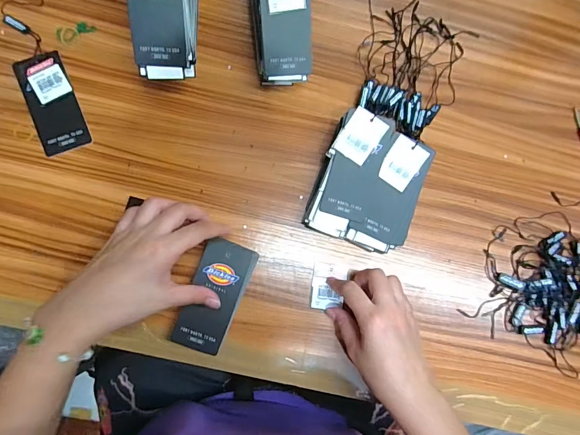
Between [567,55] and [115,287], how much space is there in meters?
0.565

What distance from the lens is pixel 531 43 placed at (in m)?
0.462

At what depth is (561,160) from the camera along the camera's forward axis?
0.439 meters

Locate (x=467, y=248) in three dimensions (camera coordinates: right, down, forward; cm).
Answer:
(20.1, 3.6, 41.1)

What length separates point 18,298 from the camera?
34.8cm

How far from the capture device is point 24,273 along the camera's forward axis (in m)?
0.357

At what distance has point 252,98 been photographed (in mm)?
413

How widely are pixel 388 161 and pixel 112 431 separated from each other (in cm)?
47.6

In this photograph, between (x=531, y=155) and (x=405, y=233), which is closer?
(x=405, y=233)

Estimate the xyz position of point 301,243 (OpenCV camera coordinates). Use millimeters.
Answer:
(12, 30, 391)

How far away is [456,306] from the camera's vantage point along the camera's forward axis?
0.399 meters

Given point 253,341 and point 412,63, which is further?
point 412,63

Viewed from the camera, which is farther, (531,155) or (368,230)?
(531,155)

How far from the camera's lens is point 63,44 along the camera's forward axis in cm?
40.0

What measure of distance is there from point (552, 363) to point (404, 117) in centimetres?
32.1

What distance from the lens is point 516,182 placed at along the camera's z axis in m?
0.429

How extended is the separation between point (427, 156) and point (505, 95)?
0.542 feet

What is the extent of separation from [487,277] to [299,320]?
0.218 m

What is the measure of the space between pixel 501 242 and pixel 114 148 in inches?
17.40

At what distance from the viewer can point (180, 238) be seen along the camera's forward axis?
12.17 inches

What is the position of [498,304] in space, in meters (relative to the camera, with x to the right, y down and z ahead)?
(0.233, 0.099, 0.402)
